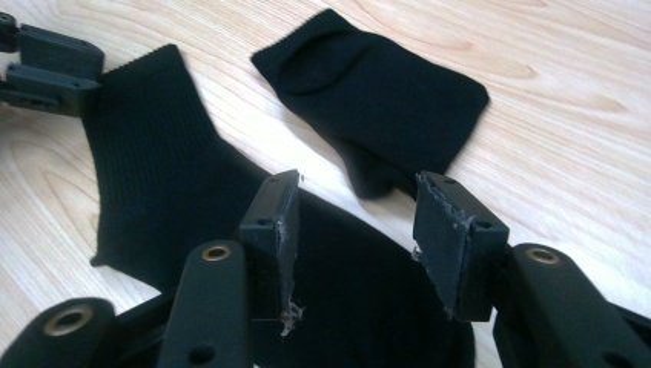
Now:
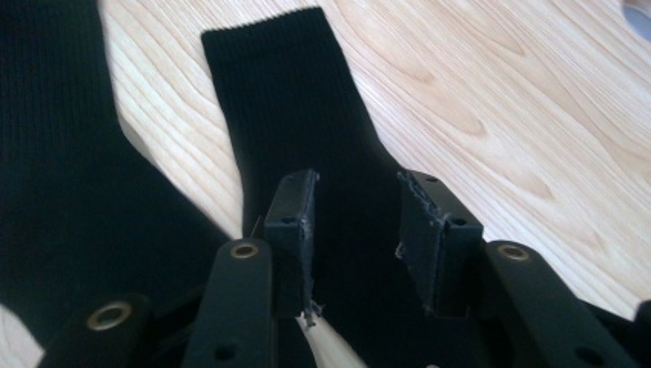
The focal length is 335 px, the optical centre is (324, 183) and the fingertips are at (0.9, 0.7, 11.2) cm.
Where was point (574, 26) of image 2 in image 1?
out of view
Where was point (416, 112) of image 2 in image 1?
[467, 74]
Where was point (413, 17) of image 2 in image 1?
[435, 5]
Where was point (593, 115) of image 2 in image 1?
[636, 33]
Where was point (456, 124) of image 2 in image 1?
[506, 74]
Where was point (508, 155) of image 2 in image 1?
[565, 85]
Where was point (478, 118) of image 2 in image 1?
[525, 64]
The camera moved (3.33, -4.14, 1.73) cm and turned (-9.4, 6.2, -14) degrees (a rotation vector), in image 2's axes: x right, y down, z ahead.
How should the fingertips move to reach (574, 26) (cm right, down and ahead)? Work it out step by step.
Match in image 1: out of view, so can't triangulate
Depth by eye ≈ 21.8 cm
Right of the camera ≈ 16.5 cm
Down from the camera ≈ -10.3 cm
From the fingertips = (right, down, depth) - fingertips = (16.5, -10.3, 21.8) - (0.9, 0.7, 11.2) = (15.6, -11.0, 10.6) cm
Between the fingers? no
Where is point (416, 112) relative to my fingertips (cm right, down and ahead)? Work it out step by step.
Match in image 1: (467, 74)
Lens distortion: small
Without the rotation = (467, 74) rotated by (9.4, -6.2, 14) degrees = (462, 52)
Parallax in y = 52 - 112 = -60 px
Pixels from centre = 52 - 183 = -131 px
Depth = (focal length · move down - pixels from centre · move ahead) / parallax = (335 · (-4.14) - (-131) · 1.73) / (-60) = (-1386.9 - (-226.63)) / (-60) = -1160.27 / (-60) = 19.3 cm
Right of the camera = (x - centre x) · depth / focal length = (416 - 324) · 19.3 / 335 = 5.3 cm
Down from the camera = (y - centre y) · depth / focal length = (112 - 183) · 19.3 / 335 = -4.1 cm
From the fingertips = (right, down, depth) - fingertips = (5.3, -4.1, 19.3) - (0.9, 0.7, 11.2) = (4.4, -4.8, 8.1) cm
Between the fingers? no
